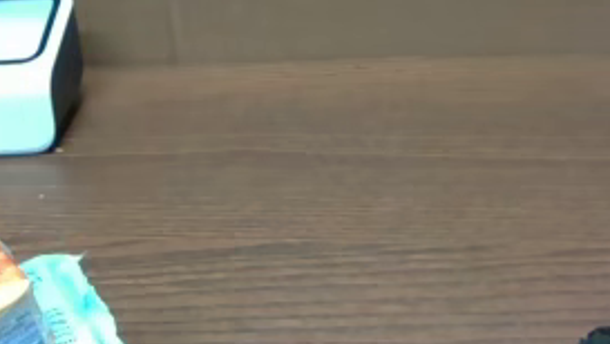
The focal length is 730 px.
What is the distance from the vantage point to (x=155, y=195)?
0.460m

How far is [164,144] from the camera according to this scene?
1.692 feet

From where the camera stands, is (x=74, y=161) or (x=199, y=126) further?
(x=199, y=126)

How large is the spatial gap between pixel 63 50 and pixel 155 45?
0.121m

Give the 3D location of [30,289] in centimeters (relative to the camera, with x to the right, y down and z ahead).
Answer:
(-7.2, 3.1, 18.8)

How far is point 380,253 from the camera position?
40.3 centimetres

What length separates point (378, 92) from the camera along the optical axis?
1.862ft

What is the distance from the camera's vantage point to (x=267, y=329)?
35.7 cm

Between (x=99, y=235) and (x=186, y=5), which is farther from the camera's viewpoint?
(x=186, y=5)

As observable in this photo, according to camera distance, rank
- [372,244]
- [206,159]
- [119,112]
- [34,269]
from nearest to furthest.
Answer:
[34,269], [372,244], [206,159], [119,112]

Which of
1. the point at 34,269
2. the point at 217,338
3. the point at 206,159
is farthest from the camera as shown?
the point at 206,159

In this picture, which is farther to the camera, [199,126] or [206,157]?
[199,126]

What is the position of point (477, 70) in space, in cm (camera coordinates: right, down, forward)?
(13.5, -8.2, 58.9)

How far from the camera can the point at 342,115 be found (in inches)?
21.18

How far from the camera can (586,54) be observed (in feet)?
1.972

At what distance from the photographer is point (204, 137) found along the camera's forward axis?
20.44 inches

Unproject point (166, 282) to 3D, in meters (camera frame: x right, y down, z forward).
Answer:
(-0.075, 0.058, 0.388)

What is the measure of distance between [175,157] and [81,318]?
0.291 metres

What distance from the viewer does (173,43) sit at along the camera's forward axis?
2.066ft

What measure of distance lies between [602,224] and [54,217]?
31.6 cm

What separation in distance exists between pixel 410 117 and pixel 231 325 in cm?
23.2

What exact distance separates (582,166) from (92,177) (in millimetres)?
312

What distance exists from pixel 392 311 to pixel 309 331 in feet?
0.137
